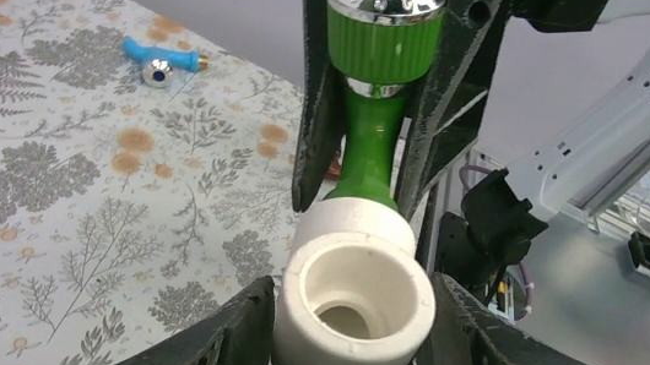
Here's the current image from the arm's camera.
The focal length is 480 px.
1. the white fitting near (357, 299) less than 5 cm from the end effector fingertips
Yes
